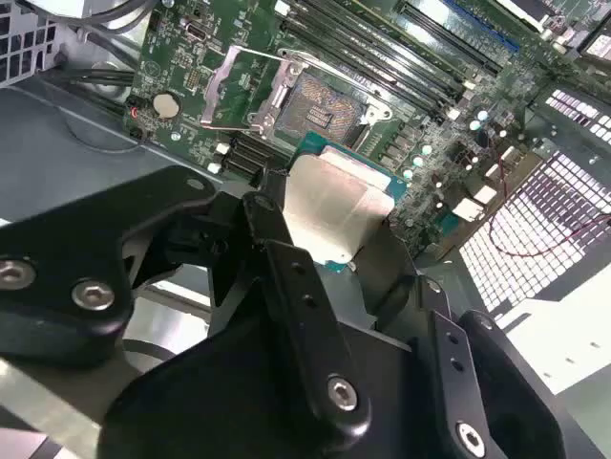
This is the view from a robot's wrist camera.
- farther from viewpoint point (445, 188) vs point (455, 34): point (445, 188)
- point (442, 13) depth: 27 centimetres
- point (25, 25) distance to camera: 25 centimetres
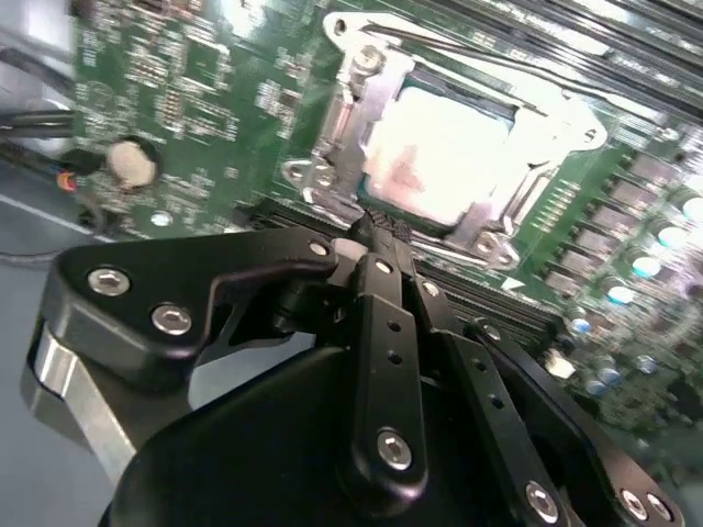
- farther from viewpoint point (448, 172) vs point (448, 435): point (448, 172)
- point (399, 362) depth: 8 centimetres
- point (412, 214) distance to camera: 17 centimetres
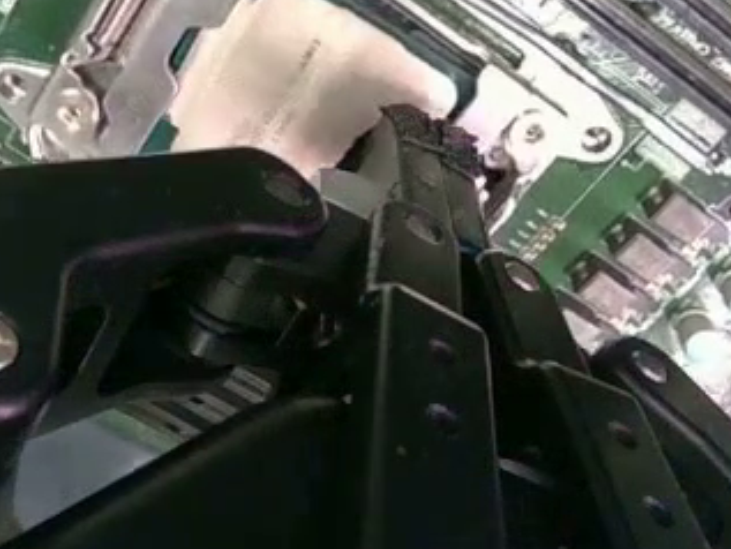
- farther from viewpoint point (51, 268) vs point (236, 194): point (236, 194)
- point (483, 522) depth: 7 centimetres
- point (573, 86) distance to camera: 16 centimetres
